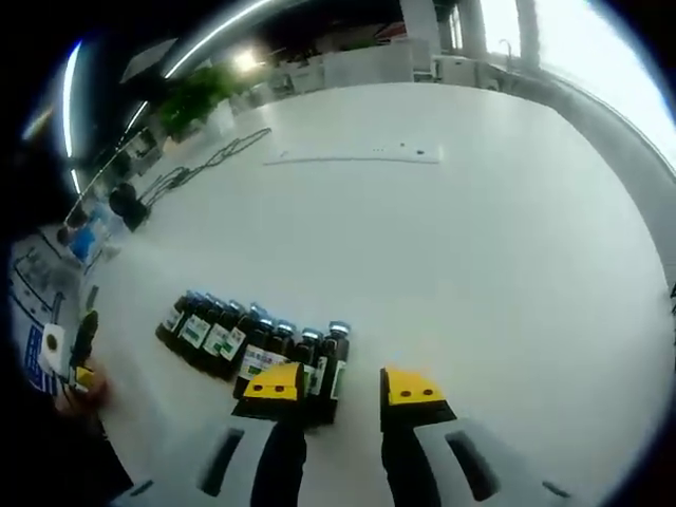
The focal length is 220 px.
Tell me how far into the scene pixel (x=375, y=133) sits, measured from the camera. Use cm. Roughly is fine. Don't use digits. Thirty-three centimetres
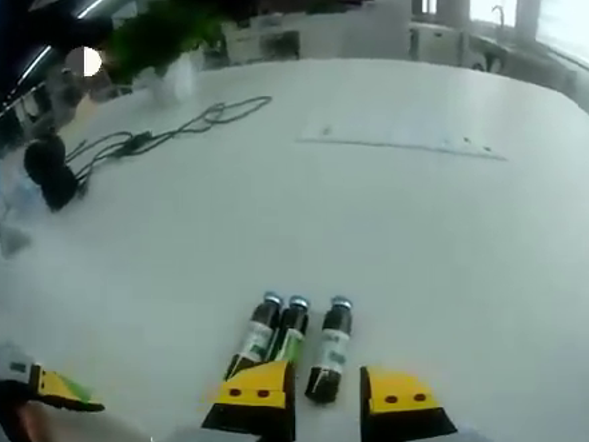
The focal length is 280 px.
Tell me how far into the scene pixel (x=254, y=146) sits, measured from the camera. Use cm. Roughly is fine. Don't use digits. Thirty-eight centimetres
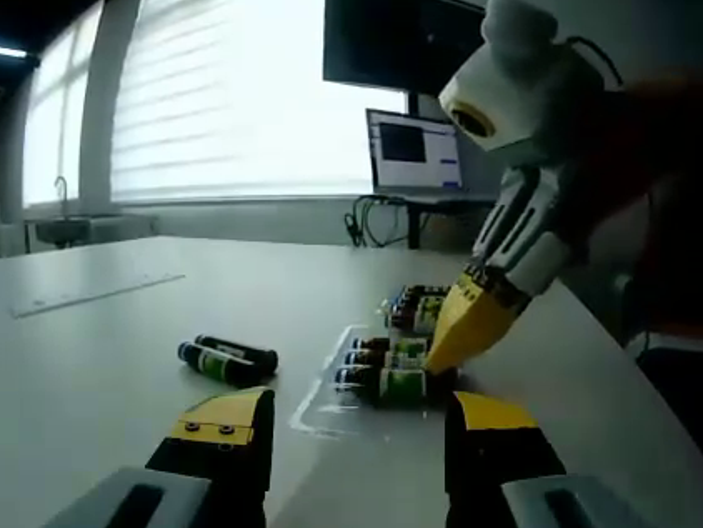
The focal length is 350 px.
Tell me how far into the scene pixel (x=495, y=94) sits, measured from the camera. Use cm. Roughly is fine. Don't use digits. Fourteen centimetres
